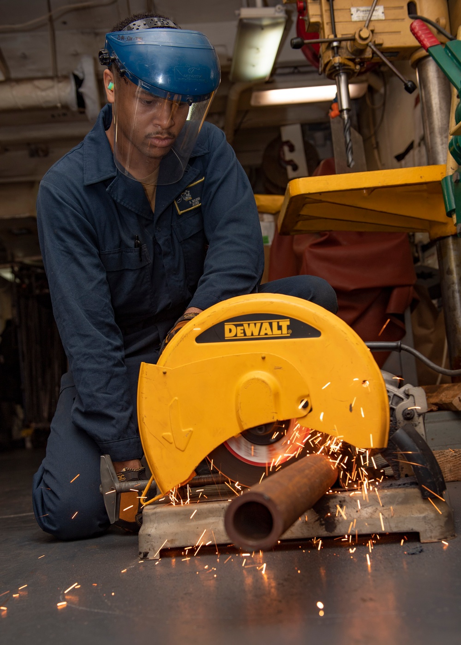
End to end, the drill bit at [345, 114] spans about 0.8 ft.
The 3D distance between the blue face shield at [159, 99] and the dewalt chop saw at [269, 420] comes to 2.1 ft.
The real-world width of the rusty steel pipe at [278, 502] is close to 0.2 ft.
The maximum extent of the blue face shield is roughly 1.0 ft.
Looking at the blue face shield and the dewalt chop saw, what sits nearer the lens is the dewalt chop saw.
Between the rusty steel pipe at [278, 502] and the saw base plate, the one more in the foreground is the rusty steel pipe.
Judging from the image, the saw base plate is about 1.6 ft long.
